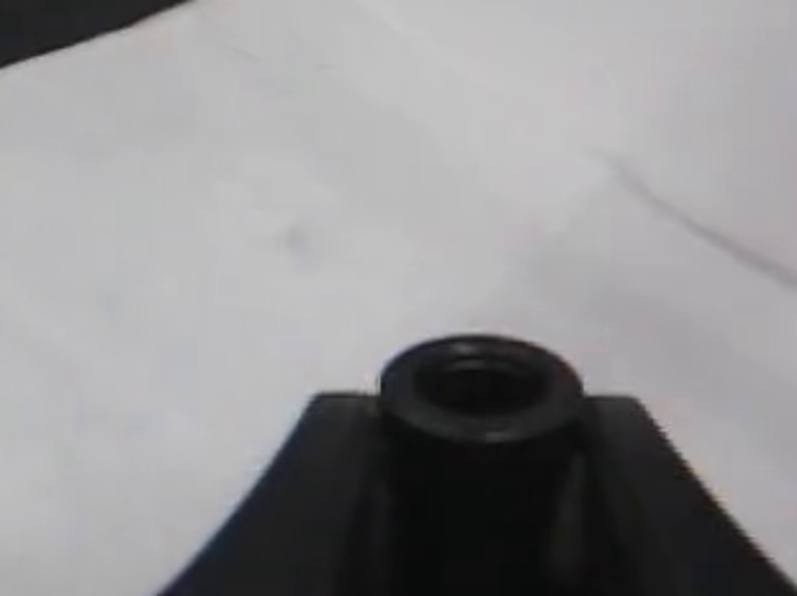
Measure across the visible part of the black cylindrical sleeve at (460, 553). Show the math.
Physical span ≈ 1.6 cm
Edges: (380, 554), (581, 552)
Span in the image = √((581 - 380)² + (554 - 552)²) = 201 px
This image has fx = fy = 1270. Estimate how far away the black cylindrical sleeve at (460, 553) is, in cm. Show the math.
Depth = focal length · physical span / span in the image = 1270 · 1.6 / 201 = 10.1 cm
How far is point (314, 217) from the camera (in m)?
0.757
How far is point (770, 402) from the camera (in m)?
0.736
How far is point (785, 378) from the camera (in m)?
0.747
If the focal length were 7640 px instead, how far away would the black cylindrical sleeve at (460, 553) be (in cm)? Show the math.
Depth = focal length · physical span / span in the image = 7640 · 1.6 / 201 = 60.8 cm
